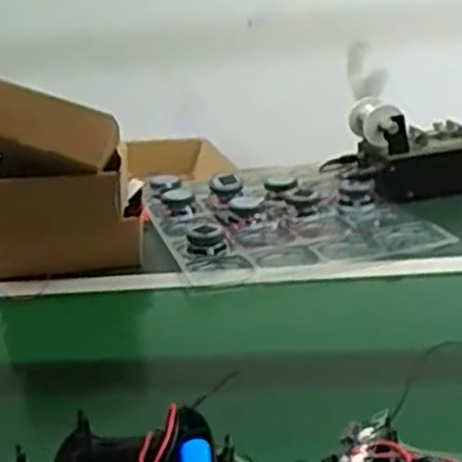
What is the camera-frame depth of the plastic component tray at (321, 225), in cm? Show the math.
Edges: (172, 257), (453, 233)
True size across the line of sight ~ 42.1 cm
Size in the image = sqrt((453 - 172)**2 + (257 - 233)**2) = 282 px
Focal length ~ 770 px
Depth = focal length * true size / size in the image = 770 * 42.1 / 282 = 115.0 cm
